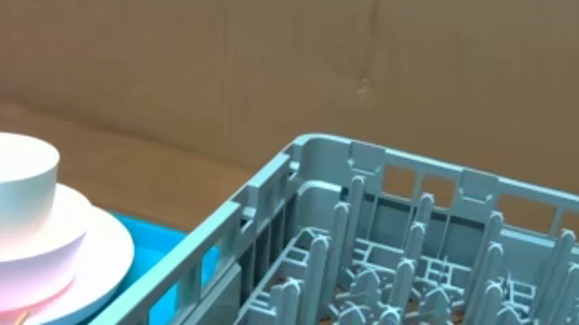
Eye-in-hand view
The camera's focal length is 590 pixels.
Input: How far is the rack @ (342, 162) from me, looking through this camera, in inches?
Output: 19.2
Input: So how far is the cardboard wall @ (523, 15) from the rack @ (342, 162), in inches?
Output: 8.5
Input: how far away is the cardboard wall @ (523, 15) from the camera in this shot
Report lengths in inches.
Output: 20.5
Input: I'd like to know which is nearer the camera: pixel (127, 167) or pixel (492, 255).
Output: pixel (492, 255)
